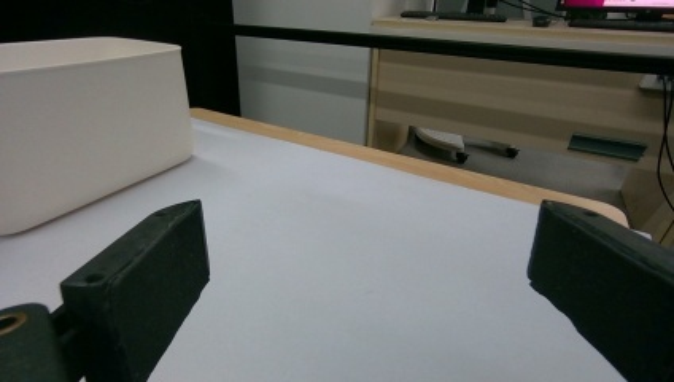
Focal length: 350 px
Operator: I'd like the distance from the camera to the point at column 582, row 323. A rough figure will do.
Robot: 0.08 metres.
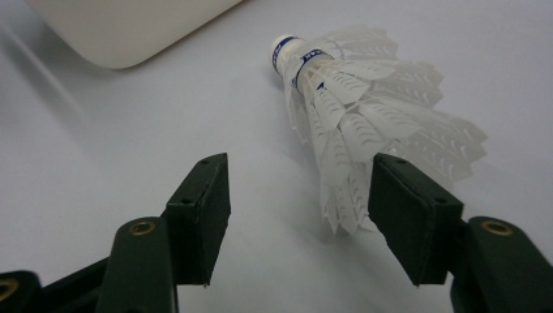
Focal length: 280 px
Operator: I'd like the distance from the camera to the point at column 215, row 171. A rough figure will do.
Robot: 0.09 metres.
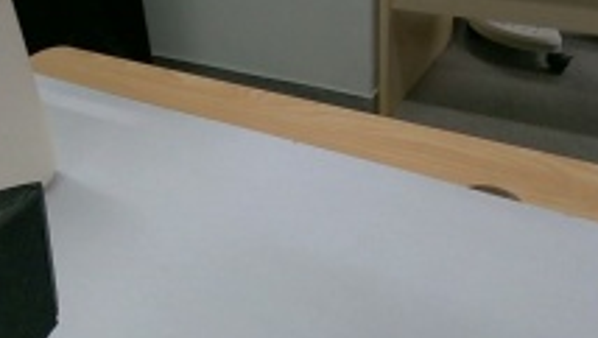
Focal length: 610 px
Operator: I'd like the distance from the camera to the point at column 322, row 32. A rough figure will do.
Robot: 1.62 metres.
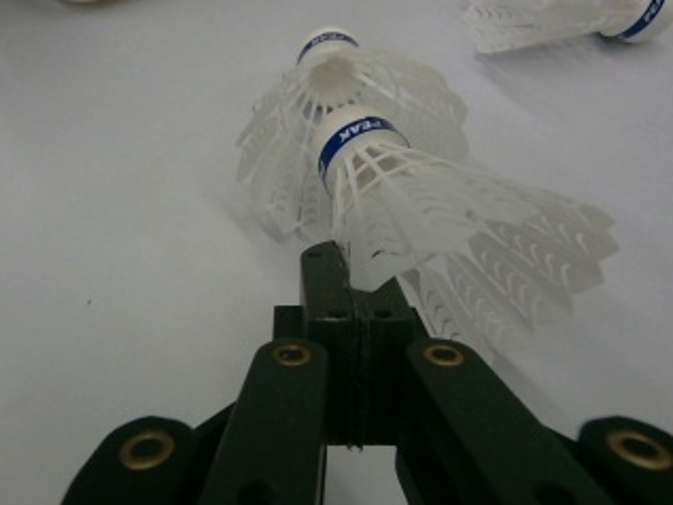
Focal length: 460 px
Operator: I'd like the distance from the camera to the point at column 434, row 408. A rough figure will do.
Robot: 0.06 metres.
